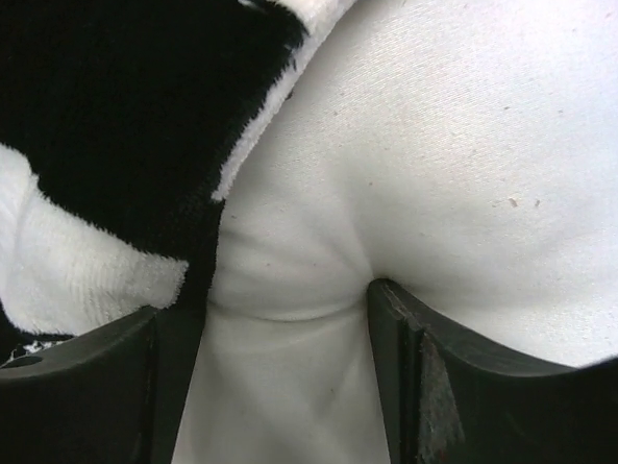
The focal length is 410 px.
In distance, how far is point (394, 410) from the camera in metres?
0.113

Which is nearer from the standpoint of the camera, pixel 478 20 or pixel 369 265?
pixel 478 20

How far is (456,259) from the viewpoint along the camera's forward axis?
0.119m

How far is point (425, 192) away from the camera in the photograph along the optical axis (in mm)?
116

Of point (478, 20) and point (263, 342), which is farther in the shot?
point (263, 342)

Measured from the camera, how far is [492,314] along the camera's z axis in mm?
124

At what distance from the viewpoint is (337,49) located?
0.111m

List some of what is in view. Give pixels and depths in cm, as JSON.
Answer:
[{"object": "pillow", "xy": [444, 143], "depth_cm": 11.4}]

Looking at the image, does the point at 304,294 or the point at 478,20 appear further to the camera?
the point at 304,294

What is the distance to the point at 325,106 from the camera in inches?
4.59

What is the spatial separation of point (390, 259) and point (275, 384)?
59 millimetres

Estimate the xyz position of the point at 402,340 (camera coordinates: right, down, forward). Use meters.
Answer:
(0.024, 0.028, 0.106)

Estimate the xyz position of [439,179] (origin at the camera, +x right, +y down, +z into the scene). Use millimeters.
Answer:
(37, -15, 115)

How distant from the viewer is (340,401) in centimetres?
13.5

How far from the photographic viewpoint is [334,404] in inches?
5.32

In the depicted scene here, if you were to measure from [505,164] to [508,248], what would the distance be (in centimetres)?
2.4

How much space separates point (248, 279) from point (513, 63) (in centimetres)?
9.6

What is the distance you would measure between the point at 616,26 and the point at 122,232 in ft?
0.455
